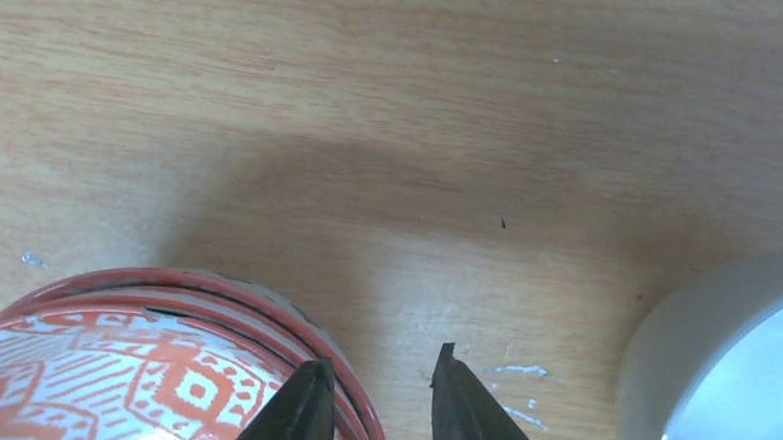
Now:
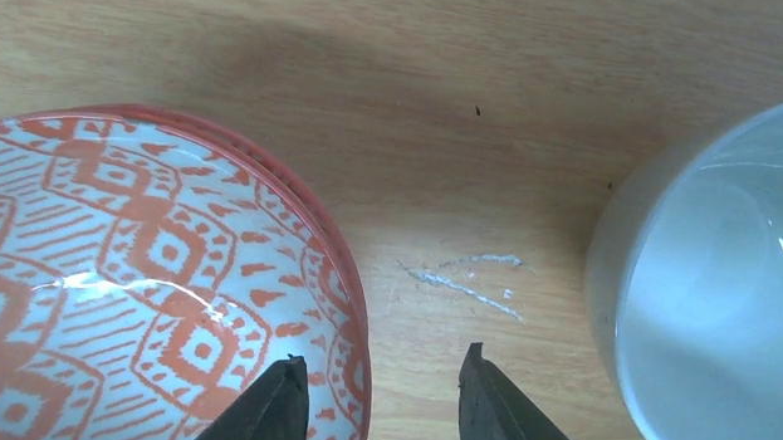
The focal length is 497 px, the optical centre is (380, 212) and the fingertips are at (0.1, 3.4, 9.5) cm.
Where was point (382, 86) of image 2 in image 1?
[405, 199]
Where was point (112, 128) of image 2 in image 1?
[134, 319]
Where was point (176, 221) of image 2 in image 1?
[204, 364]
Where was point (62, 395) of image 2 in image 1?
out of view
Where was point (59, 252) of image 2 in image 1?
[88, 393]
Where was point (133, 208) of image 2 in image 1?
[161, 352]
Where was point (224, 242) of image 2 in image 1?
[252, 384]
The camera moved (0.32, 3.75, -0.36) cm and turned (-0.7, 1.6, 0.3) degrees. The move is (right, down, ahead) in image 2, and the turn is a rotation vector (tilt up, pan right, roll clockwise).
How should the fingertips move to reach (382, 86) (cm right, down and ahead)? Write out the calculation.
Match in image 1: (405, 199)
Lens distortion: small
Without the rotation = (405, 199) rotated by (0.7, -1.6, -0.3) degrees = (391, 193)
Parallax in y = 193 − 86 = 107 px
Pixels from centre = 193 − 212 = -19 px
Depth = (focal length × move down − pixels from centre × move ahead) ÷ parallax = (497 × 3.75 − (-19) × (-0.36)) ÷ 107 = (1863.75 − 6.84) ÷ 107 = 1856.91 ÷ 107 = 17.4 cm
Right of the camera = (x − centre x) × depth ÷ focal length = (382 − 380) × 17.4 ÷ 497 = 0.1 cm
Down from the camera = (y − centre y) × depth ÷ focal length = (86 − 212) × 17.4 ÷ 497 = -4.4 cm
Offset = (right, down, depth) − fingertips = (0.1, -4.4, 17.4) − (0.1, 3.4, 9.5) = (0.0, -7.8, 7.9) cm
Would the fingertips close on that exact spot? no
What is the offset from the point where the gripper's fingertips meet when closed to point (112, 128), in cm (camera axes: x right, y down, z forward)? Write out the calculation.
Match in image 1: (134, 319)
Lens distortion: small
Without the rotation = (134, 319) rotated by (0.7, -1.6, -0.3) degrees = (118, 315)
Parallax in y = 315 − 128 = 187 px
Pixels from centre = 315 − 212 = 103 px
Depth = (focal length × move down − pixels from centre × move ahead) ÷ parallax = (497 × 3.75 − 103 × (-0.36)) ÷ 187 = (1863.75 − (-37.08)) ÷ 187 = 1900.83 ÷ 187 = 10.2 cm
Right of the camera = (x − centre x) × depth ÷ focal length = (112 − 380) × 10.2 ÷ 497 = -5.5 cm
Down from the camera = (y − centre y) × depth ÷ focal length = (128 − 212) × 10.2 ÷ 497 = -1.7 cm
Offset = (right, down, depth) − fingertips = (-5.5, -1.7, 10.2) − (0.1, 3.4, 9.5) = (-5.6, -5.1, 0.7) cm
Would the fingertips close on that exact spot? no
